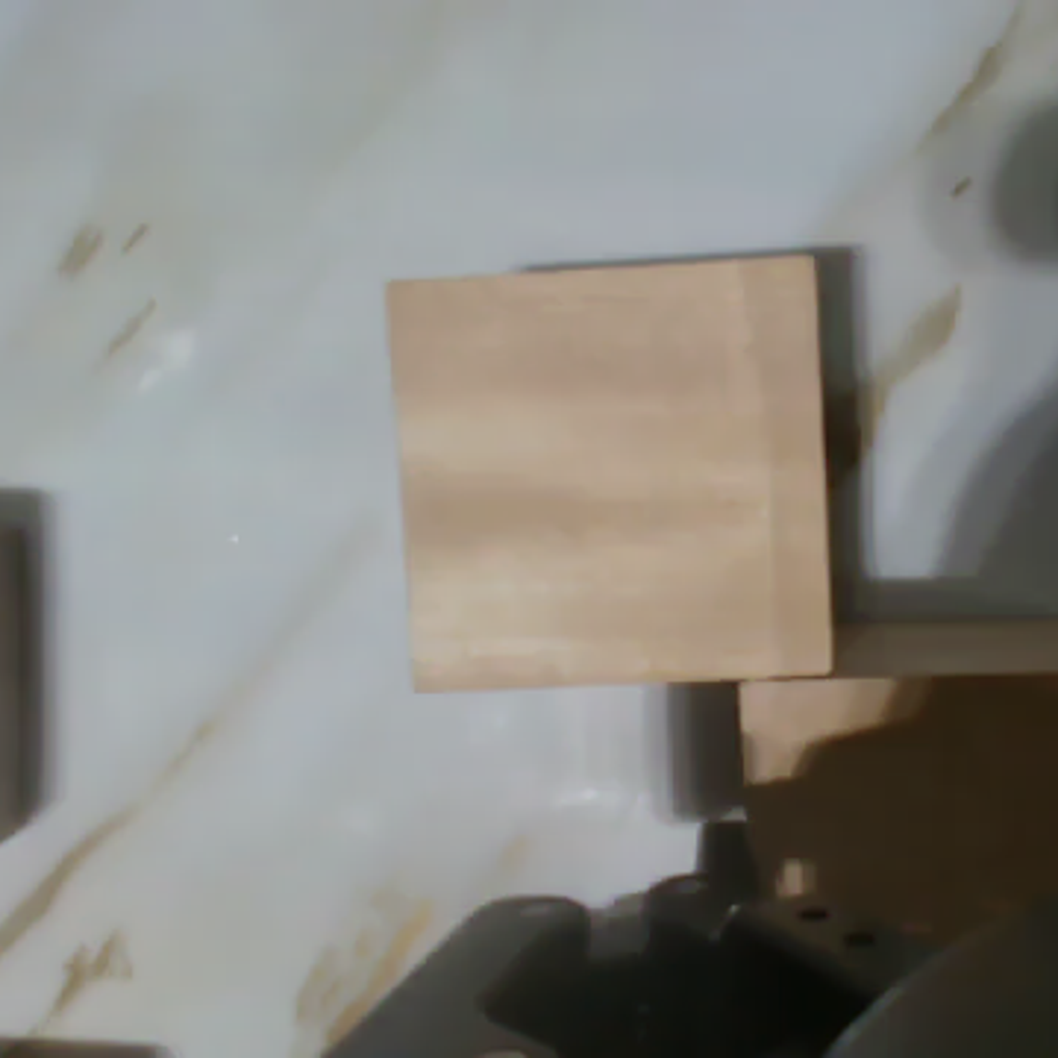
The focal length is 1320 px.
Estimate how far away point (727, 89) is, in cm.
24.2
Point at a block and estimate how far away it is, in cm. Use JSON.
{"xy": [609, 386], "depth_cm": 19.0}
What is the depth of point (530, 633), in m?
0.194
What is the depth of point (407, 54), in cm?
24.4
